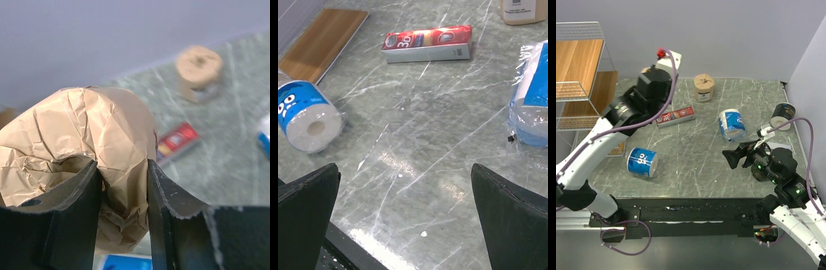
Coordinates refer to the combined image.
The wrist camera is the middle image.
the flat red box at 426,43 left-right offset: right: 3.2 cm
